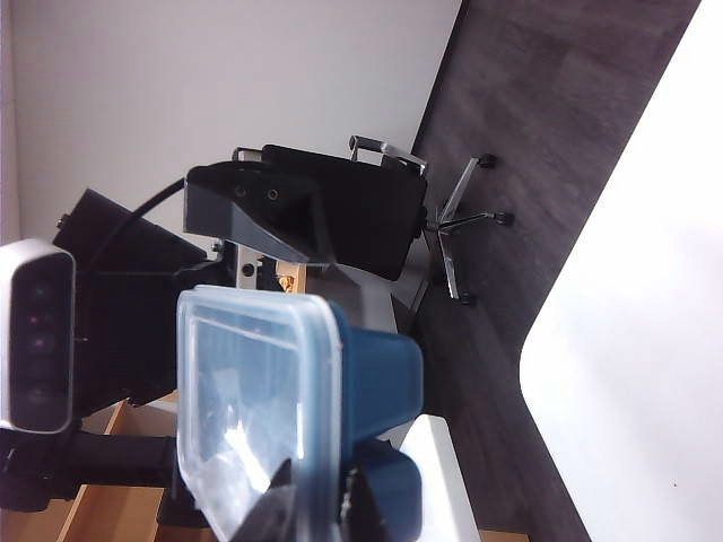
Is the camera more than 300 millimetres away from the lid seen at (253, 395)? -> nope
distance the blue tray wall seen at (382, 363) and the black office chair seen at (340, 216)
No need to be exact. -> Roughly 194 centimetres.
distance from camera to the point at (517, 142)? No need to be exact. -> Roughly 213 centimetres from the viewpoint.
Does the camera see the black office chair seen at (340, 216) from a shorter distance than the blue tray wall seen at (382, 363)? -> nope
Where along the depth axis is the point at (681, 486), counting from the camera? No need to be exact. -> Depth: 32 centimetres.
